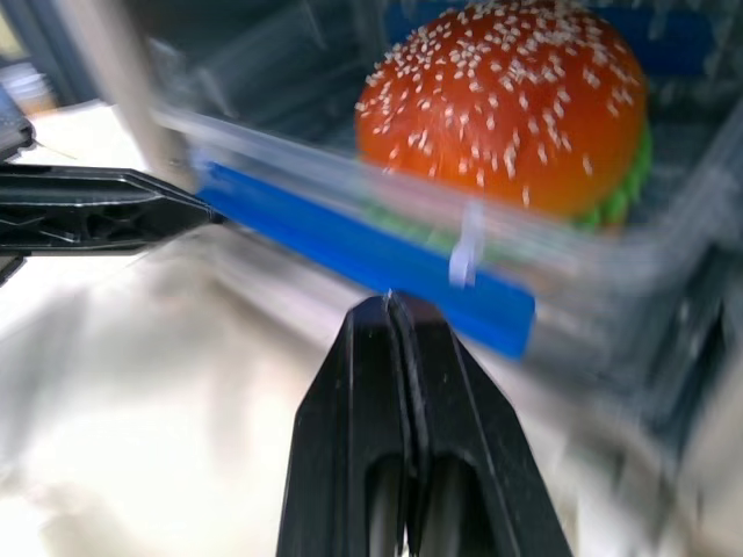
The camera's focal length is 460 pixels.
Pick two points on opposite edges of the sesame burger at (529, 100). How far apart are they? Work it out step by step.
True size ~ 9.7 cm
Edge pixels: (380, 61), (647, 132)
Size in pixels = sqrt((647 - 380)**2 + (132 - 61)**2) = 276 px
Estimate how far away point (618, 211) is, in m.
0.152
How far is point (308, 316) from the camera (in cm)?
19.9
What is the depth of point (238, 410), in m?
0.202
